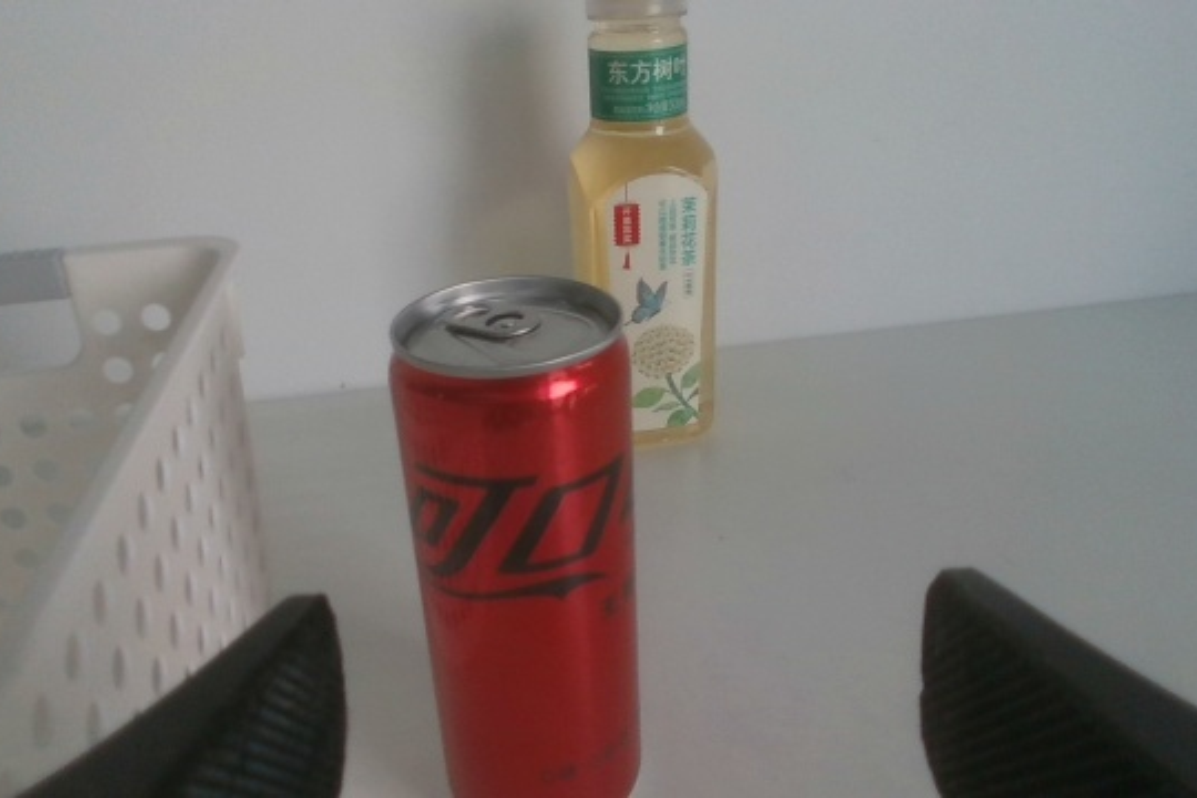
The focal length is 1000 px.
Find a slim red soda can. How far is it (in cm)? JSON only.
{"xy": [524, 564], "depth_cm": 23.3}
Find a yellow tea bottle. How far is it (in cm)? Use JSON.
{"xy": [650, 222], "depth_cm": 42.0}
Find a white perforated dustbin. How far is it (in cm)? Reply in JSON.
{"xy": [49, 499], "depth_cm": 35.1}
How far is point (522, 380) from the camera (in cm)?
21.1
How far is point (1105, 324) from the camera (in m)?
0.59
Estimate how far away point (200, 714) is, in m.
0.09
